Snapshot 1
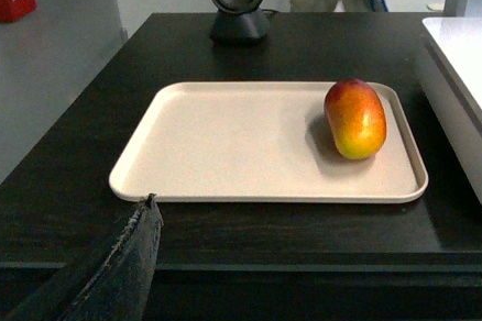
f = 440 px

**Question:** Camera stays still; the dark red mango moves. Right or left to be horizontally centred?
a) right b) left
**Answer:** b) left

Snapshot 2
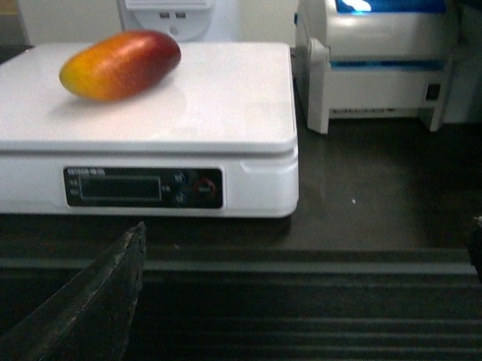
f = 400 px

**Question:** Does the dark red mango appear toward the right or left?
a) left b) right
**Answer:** a) left

